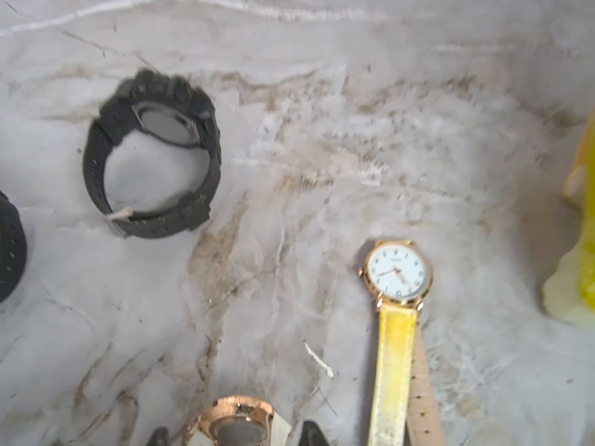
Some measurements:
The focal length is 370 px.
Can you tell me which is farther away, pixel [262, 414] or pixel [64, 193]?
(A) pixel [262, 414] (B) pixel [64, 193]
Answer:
B
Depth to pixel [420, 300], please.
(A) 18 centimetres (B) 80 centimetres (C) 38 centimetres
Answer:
A
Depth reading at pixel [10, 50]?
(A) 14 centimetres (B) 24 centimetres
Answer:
B
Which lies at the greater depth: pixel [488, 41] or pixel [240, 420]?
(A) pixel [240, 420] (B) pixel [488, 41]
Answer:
B
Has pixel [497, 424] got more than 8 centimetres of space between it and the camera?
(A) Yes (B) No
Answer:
A
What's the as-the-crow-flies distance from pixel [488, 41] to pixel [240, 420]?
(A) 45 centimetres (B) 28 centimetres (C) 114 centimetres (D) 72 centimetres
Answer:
B
